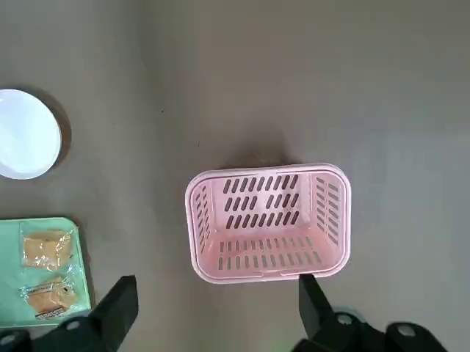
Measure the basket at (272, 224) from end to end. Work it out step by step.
Actual size ≈ 27.0 cm
Edges: (188, 229), (350, 218)
Apparent size = √((350 − 188)² + (229 − 218)²) = 162 px
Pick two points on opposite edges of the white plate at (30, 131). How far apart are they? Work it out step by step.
Actual size ≈ 17.2 cm
Edges: (30, 94), (30, 178)
Apparent size = 178 − 94 = 84 px
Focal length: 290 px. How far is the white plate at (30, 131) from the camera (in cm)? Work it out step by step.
Depth = focal length × actual size / apparent size = 290 × 17.2 / 84 = 59.4 cm
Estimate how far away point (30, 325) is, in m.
0.68
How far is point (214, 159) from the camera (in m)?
0.60
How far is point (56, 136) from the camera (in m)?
0.58
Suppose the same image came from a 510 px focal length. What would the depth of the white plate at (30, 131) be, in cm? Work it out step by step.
Depth = focal length × actual size / apparent size = 510 × 17.2 / 84 = 104.4 cm
